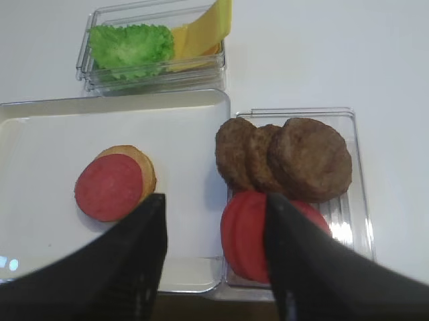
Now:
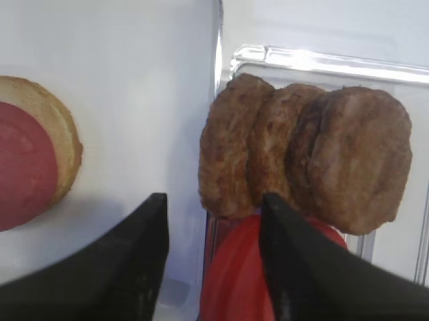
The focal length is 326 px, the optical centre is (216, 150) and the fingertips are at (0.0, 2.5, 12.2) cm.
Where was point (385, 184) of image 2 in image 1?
[332, 168]
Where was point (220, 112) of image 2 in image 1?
[225, 130]
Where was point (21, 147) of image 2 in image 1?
[126, 174]
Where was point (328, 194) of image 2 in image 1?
[287, 160]
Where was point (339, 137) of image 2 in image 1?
[288, 133]
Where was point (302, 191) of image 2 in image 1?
[278, 170]
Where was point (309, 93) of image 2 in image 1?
[277, 127]
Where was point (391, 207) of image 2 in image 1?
[341, 183]
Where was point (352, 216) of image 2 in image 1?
[307, 175]
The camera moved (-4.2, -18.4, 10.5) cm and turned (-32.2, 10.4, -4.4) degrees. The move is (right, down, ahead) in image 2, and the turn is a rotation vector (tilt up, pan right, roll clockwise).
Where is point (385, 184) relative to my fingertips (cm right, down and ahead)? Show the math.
Match in image 1: (332, 168)
Lens distortion: small
Corrected for the turn = (332, 168) rotated by (32.2, -10.4, 4.4) degrees = (284, -19)
Shift in y = -19 - 184 = -203 px
Pixels from centre = -19 - 150 = -169 px
Depth = (focal length * move down - pixels from centre * move ahead) / shift = (326 * (-18.4) - (-169) * 10.5) / (-203) = (-5998.4 - (-1774.5)) / (-203) = -4223.9 / (-203) = 20.8 cm
Right of the camera ~ 10.6 cm
Down from the camera ~ 2.1 cm
From the fingertips = (right, down, depth) - fingertips = (10.6, 2.1, 20.8) - (0.0, 2.5, 12.2) = (10.6, -0.4, 8.6) cm
Between the fingers? no
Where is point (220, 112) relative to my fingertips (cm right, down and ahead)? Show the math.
Match in image 1: (225, 130)
Lens distortion: small
Corrected for the turn = (225, 130) rotated by (32.2, -10.4, 4.4) degrees = (169, -88)
Shift in y = -88 - 112 = -200 px
Pixels from centre = -88 - 150 = -238 px
Depth = (focal length * move down - pixels from centre * move ahead) / shift = (326 * (-18.4) - (-238) * 10.5) / (-200) = (-5998.4 - (-2499)) / (-200) = -3499.4 / (-200) = 17.5 cm
Right of the camera = (x - centre x) * depth / focal length = (220 - 216) * 17.5 / 326 = 0.2 cm
Down from the camera = (y - centre y) * depth / focal length = (112 - 150) * 17.5 / 326 = -2.0 cm
From the fingertips = (right, down, depth) - fingertips = (0.2, -2.0, 17.5) - (0.0, 2.5, 12.2) = (0.2, -4.5, 5.3) cm
Between the fingers? no
